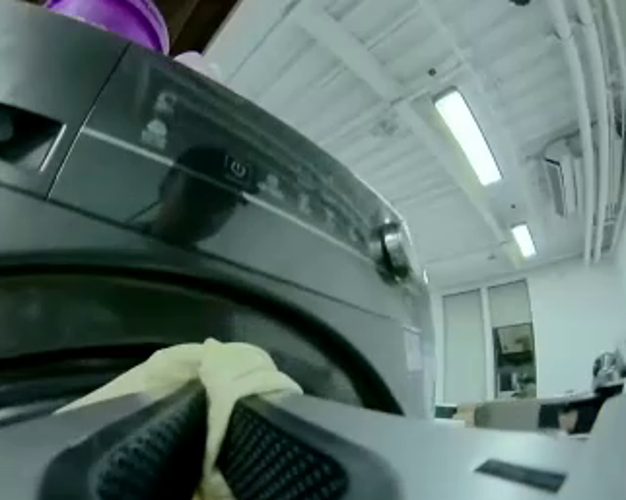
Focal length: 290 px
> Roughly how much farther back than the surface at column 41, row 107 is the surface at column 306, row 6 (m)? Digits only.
1.26
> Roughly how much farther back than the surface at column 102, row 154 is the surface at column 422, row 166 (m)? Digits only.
2.93
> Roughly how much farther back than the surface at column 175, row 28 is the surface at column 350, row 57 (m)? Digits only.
0.36
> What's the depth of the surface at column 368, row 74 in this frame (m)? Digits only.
1.83
